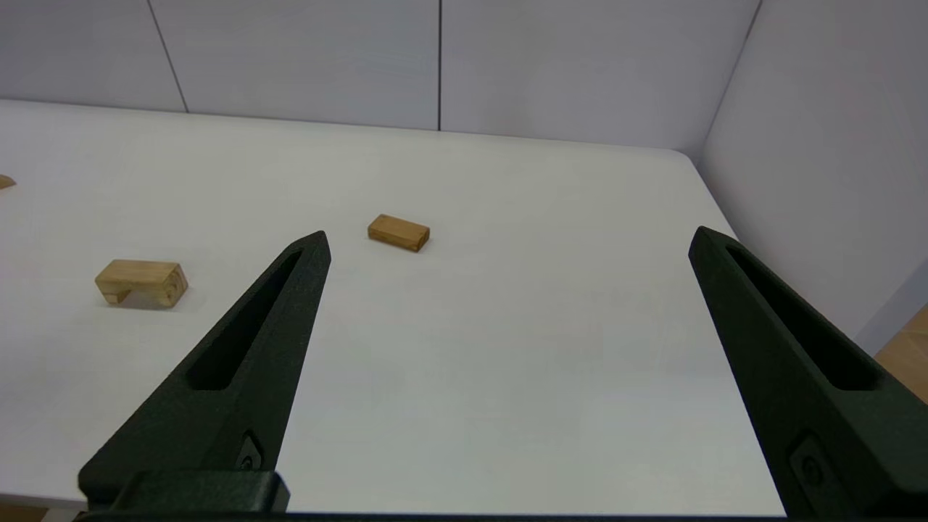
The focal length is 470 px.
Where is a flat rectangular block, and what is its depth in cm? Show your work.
Position in the image: (398, 232)
Edge pixels: (369, 224), (426, 241)
Size in pixels = sqrt((426 - 369)^2 + (241 - 224)^2) = 59 px
Physical size ≈ 6.3 cm
Distance = focal length * physical size / size in pixels = 470 * 6.3 / 59 = 50.2 cm
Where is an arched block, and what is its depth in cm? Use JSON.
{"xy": [141, 283], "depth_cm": 38.1}
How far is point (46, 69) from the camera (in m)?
0.675
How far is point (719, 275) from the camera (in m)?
0.108
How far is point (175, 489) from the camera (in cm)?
5.8
